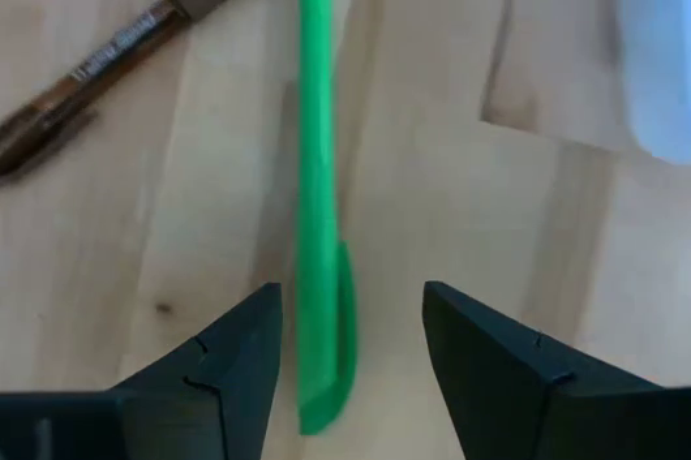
Which direction, as seen by the camera, would carry the dark brown pen at (x=50, y=117) toward the green pen at (x=322, y=196) rather than away from it: left or right?
right
If the robot grabbed the green pen at (x=322, y=196) when it meant to grab the dark brown pen at (x=50, y=117), did it err to the left or right?
right
